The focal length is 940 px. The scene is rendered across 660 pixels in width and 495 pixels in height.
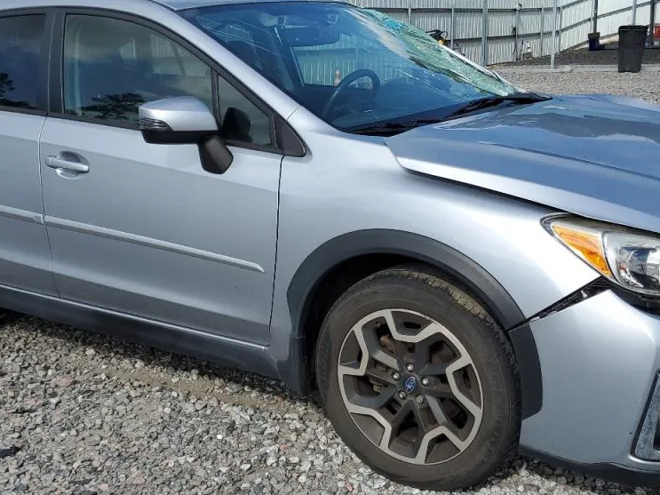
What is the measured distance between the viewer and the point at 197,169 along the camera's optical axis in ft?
11.4

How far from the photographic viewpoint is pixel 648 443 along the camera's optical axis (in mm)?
2789

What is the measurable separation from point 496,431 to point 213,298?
3.94ft

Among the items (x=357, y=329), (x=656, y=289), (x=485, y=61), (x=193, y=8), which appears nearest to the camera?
(x=656, y=289)

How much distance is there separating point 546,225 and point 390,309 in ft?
1.95

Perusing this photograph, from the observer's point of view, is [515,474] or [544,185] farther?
[515,474]

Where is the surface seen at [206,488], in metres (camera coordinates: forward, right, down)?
(3.36, -0.44, 0.86)

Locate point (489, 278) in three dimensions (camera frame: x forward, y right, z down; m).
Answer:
(2.87, 0.48, 0.09)

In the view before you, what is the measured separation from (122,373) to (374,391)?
161 cm

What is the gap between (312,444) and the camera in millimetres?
3663

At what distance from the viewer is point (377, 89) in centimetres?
377

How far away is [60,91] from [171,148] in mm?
757

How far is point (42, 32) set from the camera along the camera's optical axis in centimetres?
413

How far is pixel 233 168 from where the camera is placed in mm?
3418

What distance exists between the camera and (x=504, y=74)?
22.0 metres

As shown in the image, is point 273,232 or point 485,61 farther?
point 485,61

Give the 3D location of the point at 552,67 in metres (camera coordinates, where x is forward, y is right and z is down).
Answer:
(22.78, 5.34, -4.34)

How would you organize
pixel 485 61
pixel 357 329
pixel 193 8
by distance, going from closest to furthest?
pixel 357 329
pixel 193 8
pixel 485 61

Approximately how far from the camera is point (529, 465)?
3.46 metres

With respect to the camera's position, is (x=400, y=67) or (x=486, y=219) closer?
(x=486, y=219)

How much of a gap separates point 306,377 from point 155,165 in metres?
0.99

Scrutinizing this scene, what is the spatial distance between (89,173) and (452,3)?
2007cm

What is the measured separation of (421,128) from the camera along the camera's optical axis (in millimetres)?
3365
